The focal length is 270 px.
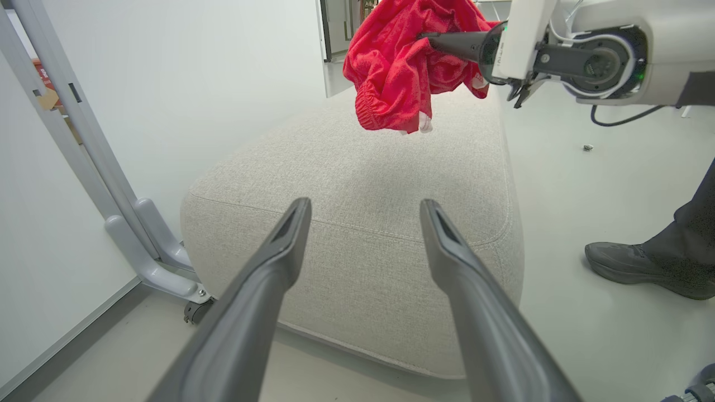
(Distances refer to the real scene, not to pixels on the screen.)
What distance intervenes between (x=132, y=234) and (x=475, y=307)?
2.617 feet

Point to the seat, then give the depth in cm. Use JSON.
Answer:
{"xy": [362, 168], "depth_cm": 43.6}

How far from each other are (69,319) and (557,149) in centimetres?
185.6

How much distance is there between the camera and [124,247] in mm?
619

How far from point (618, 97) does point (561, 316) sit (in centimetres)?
59.0

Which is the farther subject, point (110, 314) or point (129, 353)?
point (110, 314)

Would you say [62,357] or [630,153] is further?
[630,153]

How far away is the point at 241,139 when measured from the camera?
91.2 cm

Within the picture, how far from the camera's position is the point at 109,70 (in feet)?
1.763

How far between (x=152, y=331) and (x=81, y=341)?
0.174 m

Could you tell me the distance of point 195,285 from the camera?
2.114 ft

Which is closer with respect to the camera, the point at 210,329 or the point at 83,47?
the point at 210,329

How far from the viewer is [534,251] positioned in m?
0.777

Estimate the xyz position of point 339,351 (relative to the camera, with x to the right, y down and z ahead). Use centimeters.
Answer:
(-4.0, 29.4, 57.3)

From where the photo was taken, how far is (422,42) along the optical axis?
26.2 centimetres

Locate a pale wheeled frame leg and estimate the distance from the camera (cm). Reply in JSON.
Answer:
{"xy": [151, 252], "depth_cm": 68.5}

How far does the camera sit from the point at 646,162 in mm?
1164

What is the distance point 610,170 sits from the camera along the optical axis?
3.700 ft

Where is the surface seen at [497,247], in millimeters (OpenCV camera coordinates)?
(172, 42, 332)
